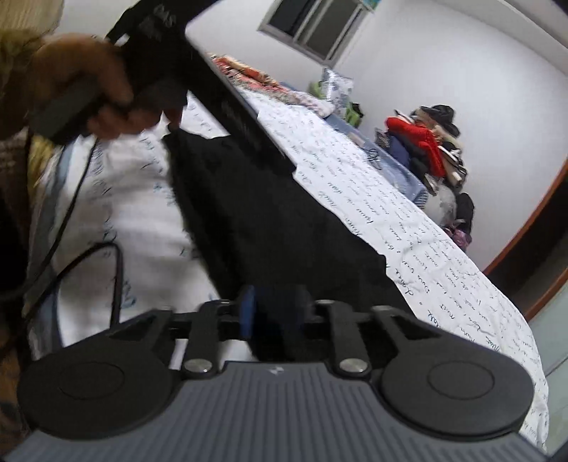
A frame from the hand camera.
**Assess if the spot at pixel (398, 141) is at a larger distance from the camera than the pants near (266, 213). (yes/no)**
yes

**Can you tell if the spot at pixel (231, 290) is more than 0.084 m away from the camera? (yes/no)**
yes

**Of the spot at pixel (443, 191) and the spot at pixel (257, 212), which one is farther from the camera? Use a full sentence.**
Comparing the spot at pixel (443, 191) and the spot at pixel (257, 212), the more distant object is the spot at pixel (443, 191).

